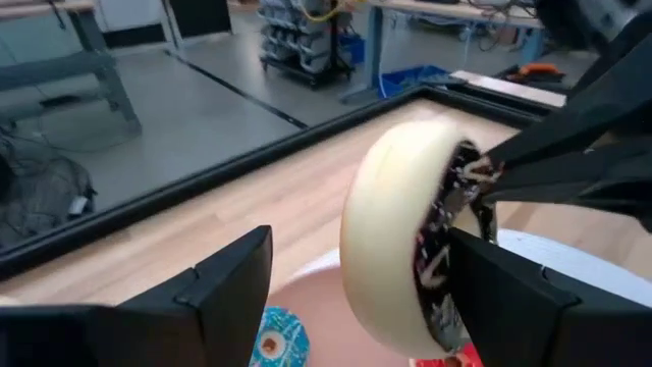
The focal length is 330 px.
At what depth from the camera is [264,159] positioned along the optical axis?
40.6cm

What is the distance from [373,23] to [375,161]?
9.067 feet

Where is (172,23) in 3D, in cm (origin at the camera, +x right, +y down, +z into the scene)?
(-180.5, -188.1, 377.9)

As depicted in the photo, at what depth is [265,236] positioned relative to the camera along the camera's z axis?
0.098 metres

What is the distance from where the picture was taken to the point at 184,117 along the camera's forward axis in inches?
97.09

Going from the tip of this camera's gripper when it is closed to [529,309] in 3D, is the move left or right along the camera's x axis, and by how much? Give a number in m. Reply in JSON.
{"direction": "right", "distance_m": 0.030}

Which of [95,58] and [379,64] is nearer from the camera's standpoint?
[95,58]

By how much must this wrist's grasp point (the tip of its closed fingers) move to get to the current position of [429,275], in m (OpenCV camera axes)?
(0.018, 0.006, -0.017)

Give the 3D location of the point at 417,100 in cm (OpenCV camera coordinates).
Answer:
(15.2, -14.9, 56.7)

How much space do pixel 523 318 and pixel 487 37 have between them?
379.9 centimetres

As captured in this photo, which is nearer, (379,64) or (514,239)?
(514,239)

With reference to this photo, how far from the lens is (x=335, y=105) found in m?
2.681

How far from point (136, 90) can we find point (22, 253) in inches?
124.70

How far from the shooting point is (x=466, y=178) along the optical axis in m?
0.104

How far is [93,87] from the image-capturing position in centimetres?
237.0

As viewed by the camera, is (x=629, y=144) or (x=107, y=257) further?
(x=107, y=257)

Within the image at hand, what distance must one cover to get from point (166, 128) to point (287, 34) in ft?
4.636

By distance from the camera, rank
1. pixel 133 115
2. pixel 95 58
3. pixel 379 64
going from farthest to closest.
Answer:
pixel 379 64 > pixel 133 115 > pixel 95 58

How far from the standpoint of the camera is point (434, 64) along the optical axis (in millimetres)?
3007

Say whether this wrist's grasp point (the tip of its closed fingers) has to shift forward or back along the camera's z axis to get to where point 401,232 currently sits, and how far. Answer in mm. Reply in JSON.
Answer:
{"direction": "back", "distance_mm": 22}

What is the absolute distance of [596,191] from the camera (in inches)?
4.14

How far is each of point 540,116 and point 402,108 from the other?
0.200 meters

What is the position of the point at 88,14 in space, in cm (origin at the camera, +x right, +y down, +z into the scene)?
(-152.0, -108.6, 206.2)

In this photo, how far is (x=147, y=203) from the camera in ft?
1.096

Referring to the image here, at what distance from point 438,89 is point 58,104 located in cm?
248.6

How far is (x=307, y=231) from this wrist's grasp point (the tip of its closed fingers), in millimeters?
213

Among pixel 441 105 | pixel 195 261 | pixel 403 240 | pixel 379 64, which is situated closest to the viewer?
pixel 403 240
